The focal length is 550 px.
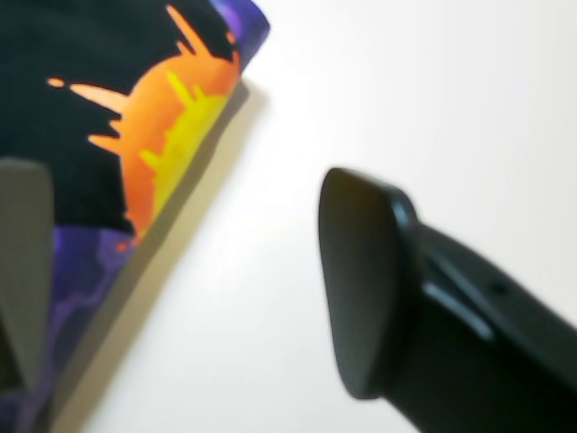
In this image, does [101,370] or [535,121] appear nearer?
[101,370]

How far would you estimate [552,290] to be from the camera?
250 mm

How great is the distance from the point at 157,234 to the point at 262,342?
61 mm

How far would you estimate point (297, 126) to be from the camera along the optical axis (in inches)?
10.23

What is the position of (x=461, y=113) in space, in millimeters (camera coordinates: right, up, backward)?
(79, 48, -283)

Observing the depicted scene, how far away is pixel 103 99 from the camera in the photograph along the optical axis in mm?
187

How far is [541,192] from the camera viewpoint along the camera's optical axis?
27.1 cm

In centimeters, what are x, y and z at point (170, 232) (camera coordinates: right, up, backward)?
(-4.9, -0.7, -22.2)

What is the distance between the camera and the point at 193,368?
0.20 m

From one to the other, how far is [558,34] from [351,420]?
0.759 ft

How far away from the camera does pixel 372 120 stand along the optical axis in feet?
0.89

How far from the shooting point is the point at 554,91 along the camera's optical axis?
30.0cm

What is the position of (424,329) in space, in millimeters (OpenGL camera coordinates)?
(19, -16, -83)

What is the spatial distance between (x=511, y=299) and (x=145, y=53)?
0.548 ft

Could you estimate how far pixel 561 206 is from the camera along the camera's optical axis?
270 millimetres

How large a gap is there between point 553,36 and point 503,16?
27 mm

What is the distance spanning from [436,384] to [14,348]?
0.207 feet

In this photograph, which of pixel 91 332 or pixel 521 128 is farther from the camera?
pixel 521 128

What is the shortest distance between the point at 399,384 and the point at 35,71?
16.2 cm

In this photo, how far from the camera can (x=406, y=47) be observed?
0.29m

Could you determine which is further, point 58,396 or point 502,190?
point 502,190
